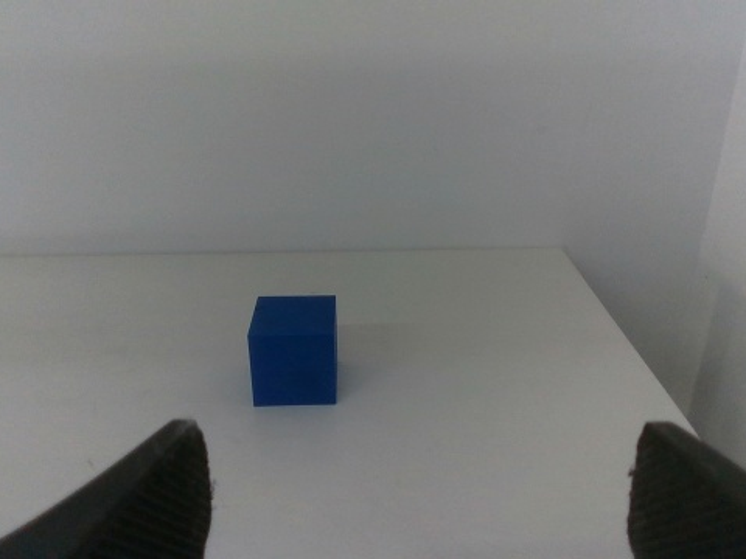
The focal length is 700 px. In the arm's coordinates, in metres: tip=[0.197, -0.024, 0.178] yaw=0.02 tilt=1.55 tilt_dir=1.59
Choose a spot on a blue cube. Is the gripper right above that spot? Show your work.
Blue cube: at (292, 350)
Spot straight below the gripper: below the image
Offset right in the image ≈ -0.061 m
Offset up in the image ≈ 0.265 m
Image right, in the arm's axes = (cos(yaw), sin(yaw)) = (cos(0.02), sin(0.02)) = (1.000, 0.020)
Image up, in the arm's axes = (-sin(yaw), cos(yaw)) = (-0.020, 1.000)
Move = offset right × image right + offset up × image up = -0.061 × (1.000, 0.020) + 0.265 × (-0.020, 1.000) = (-0.066, 0.264) m
New position = tip + move = (0.197, -0.024) + (-0.066, 0.264) = (0.131, 0.240) m
Distance to move = √((-0.066)² + 0.264²) = 0.272 m
Lined up (within 0.02 m)? 0.272 ≥ 0.02, so no
